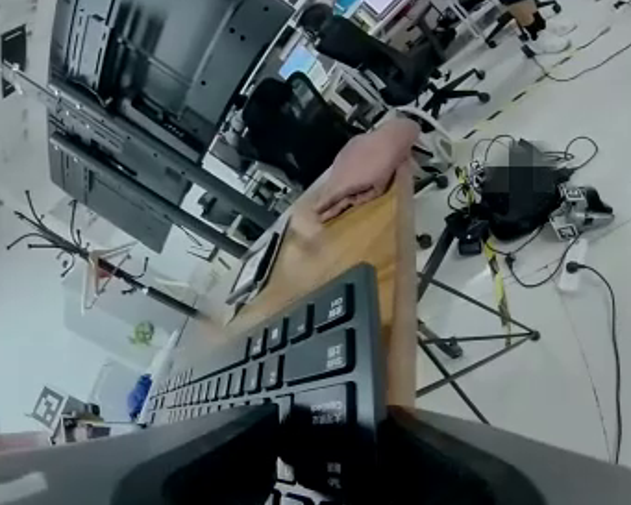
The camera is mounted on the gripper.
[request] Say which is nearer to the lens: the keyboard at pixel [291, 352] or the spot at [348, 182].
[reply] Pretty sure it's the keyboard at pixel [291, 352].
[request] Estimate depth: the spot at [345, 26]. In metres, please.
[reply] It's roughly 1.297 metres from the lens.
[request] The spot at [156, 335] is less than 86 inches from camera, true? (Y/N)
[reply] Y
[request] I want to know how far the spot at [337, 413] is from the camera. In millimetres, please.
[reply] Roughly 82 millimetres.
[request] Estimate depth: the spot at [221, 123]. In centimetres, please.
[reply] Approximately 71.1 centimetres.
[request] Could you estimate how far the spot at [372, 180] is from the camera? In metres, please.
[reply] About 0.277 metres.
